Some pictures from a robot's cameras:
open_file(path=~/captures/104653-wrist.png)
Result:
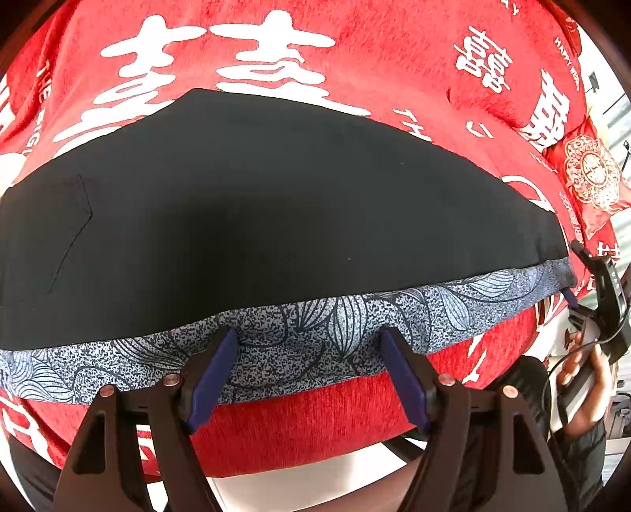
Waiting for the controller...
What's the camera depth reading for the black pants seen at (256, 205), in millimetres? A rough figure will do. 132 mm.
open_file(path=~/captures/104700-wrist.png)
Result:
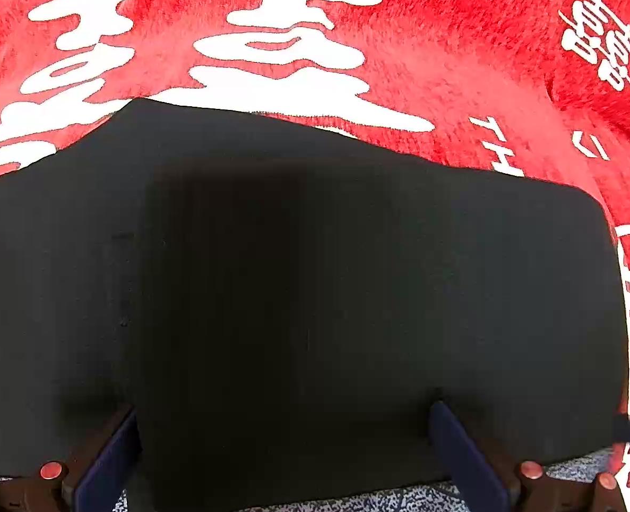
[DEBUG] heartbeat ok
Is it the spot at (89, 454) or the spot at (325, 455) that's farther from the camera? The spot at (325, 455).
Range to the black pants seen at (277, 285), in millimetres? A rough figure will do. 109 mm.
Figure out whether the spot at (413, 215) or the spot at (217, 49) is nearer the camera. The spot at (413, 215).
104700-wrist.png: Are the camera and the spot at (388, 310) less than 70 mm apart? No.
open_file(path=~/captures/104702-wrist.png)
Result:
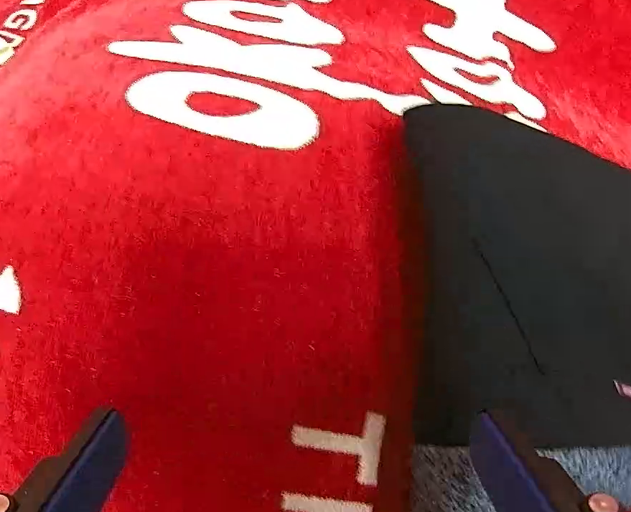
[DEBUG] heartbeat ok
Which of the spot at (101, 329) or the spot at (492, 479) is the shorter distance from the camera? The spot at (492, 479).
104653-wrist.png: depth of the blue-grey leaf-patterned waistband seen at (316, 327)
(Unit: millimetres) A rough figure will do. 120 mm.
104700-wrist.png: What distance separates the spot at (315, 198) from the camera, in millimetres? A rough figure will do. 120 mm.
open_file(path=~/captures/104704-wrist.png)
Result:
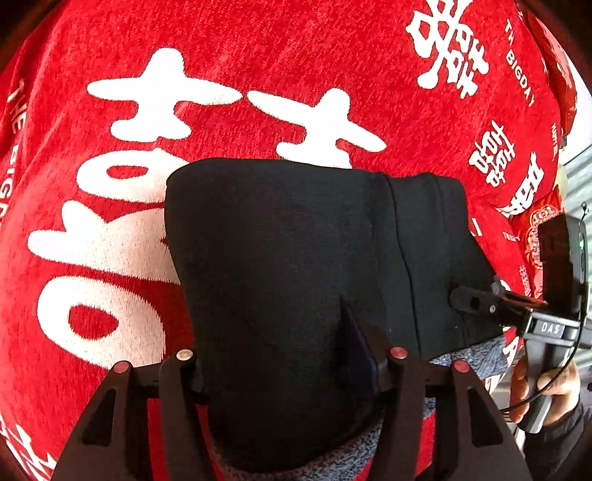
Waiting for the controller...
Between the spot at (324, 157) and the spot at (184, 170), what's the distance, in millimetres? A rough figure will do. 163 mm.
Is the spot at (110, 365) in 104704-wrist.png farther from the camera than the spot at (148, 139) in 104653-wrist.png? No.
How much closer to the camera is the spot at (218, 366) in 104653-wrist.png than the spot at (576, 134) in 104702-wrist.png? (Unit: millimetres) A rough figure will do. 266 mm.
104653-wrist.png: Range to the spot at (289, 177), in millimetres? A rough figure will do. 142 mm.
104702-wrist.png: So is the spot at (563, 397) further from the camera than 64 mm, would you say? Yes.
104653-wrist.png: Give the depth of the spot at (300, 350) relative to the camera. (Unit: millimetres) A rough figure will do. 117 mm.
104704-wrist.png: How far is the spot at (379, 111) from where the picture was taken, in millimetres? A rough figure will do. 224 mm.
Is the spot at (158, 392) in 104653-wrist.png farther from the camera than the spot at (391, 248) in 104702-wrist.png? No.
